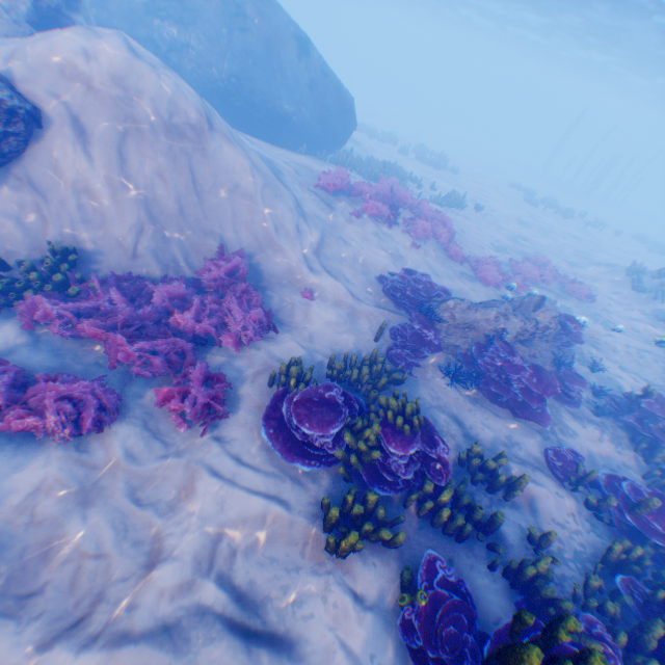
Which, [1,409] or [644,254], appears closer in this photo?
[1,409]

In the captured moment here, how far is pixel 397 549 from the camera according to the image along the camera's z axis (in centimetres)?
507

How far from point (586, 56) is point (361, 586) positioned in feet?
186

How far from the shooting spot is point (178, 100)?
776 centimetres

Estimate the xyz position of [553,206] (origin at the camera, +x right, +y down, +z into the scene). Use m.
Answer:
(19.99, -11.43, 30.11)

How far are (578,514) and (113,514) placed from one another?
8.07 meters

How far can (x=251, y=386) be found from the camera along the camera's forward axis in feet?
22.0

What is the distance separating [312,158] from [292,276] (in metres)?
12.4

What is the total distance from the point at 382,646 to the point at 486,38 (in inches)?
2795

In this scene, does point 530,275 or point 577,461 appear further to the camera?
point 530,275

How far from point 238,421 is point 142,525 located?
2.03 metres

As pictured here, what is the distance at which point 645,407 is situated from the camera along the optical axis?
28.0 feet

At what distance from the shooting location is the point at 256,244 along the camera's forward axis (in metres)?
9.18

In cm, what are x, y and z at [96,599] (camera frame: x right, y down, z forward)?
(-276, 311, 388)

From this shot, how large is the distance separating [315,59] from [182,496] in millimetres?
19532

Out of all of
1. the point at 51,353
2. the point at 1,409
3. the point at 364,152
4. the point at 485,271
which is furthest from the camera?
the point at 364,152

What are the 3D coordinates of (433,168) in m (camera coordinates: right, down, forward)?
(8.62, -13.92, 28.28)

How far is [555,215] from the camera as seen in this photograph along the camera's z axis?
28594 mm

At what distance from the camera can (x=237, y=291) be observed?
800 centimetres

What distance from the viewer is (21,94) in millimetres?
6617

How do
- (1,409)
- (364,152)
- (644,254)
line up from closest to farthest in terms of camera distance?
(1,409), (364,152), (644,254)

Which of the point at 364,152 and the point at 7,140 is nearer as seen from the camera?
the point at 7,140

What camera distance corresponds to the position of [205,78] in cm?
1500
